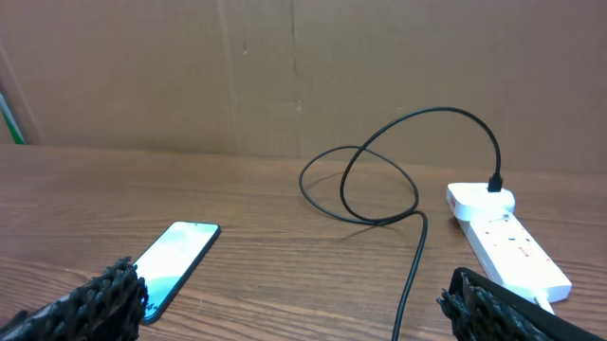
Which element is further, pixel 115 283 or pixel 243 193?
pixel 243 193

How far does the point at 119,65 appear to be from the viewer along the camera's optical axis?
2.266ft

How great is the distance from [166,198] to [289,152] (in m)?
0.26

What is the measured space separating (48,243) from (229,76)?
0.41 meters

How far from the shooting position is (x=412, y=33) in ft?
1.67

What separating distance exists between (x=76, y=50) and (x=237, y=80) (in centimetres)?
41.4

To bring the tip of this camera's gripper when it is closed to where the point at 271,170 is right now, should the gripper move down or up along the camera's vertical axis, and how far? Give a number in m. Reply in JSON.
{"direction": "up", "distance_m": 0.031}

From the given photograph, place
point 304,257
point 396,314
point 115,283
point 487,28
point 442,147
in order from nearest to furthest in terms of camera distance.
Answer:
point 115,283 < point 396,314 < point 304,257 < point 487,28 < point 442,147

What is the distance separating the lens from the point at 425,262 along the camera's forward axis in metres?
0.35

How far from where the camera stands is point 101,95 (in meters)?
0.74

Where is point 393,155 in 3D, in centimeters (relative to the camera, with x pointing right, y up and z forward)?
(18.1, 2.6, 60.4)

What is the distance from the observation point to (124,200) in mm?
529

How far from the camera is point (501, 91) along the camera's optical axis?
20.01 inches

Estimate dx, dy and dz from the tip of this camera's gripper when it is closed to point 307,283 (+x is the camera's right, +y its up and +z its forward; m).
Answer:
(0.008, -0.090, 0.240)

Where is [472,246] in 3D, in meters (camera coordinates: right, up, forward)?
(0.205, -0.093, 0.364)

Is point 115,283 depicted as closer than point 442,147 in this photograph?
Yes

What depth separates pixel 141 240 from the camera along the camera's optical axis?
424mm

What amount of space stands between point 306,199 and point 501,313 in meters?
0.43

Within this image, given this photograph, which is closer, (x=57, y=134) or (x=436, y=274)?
(x=436, y=274)

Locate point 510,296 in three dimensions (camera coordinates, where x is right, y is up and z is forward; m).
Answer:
(0.050, -0.030, 0.073)

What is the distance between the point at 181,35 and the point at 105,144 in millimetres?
398

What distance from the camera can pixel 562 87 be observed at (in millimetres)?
484

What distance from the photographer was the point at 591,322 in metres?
0.27

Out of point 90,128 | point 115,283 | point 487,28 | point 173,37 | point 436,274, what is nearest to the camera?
point 115,283

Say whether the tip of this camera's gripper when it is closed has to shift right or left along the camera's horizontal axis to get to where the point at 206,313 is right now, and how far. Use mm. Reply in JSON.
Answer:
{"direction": "left", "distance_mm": 95}

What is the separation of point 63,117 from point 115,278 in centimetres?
95.5

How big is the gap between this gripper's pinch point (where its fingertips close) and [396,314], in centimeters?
23.8
